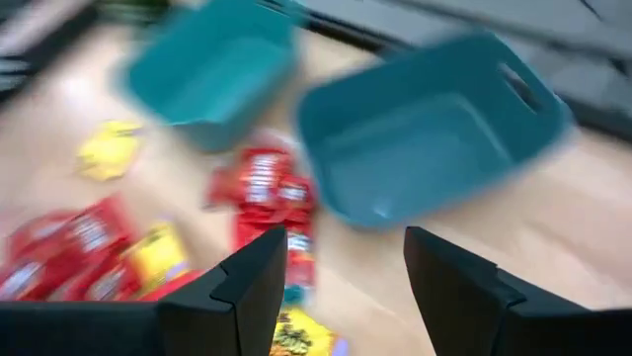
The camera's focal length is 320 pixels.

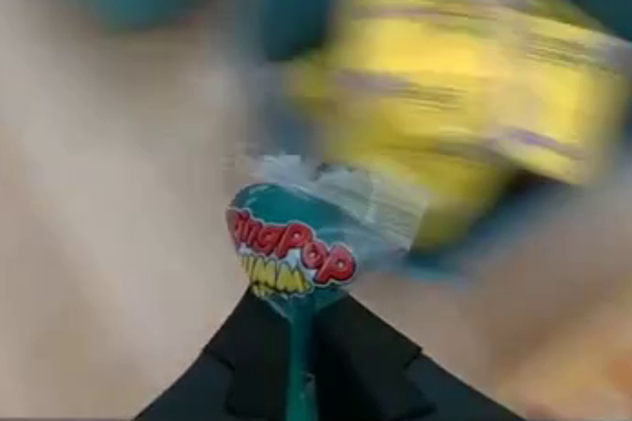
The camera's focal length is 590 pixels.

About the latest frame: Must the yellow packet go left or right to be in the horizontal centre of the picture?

left

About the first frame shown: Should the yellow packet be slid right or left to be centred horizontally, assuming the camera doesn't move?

right

